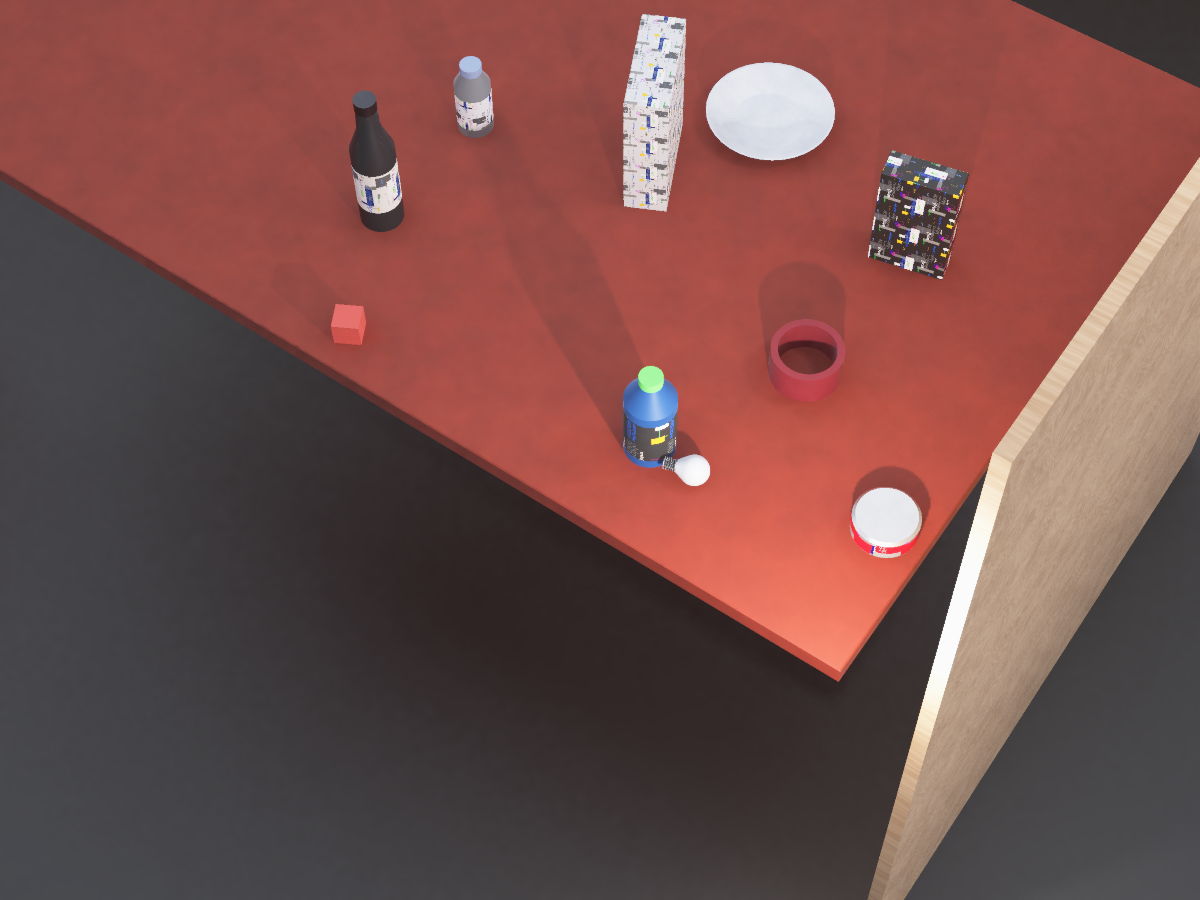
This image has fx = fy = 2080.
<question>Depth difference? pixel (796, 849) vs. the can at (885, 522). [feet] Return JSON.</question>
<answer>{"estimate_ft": 2.2}</answer>
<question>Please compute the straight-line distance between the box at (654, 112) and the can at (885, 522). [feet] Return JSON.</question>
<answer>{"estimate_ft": 2.0}</answer>
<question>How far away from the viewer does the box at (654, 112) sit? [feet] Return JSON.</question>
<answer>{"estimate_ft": 8.7}</answer>
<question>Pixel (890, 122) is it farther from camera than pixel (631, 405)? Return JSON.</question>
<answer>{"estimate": true}</answer>
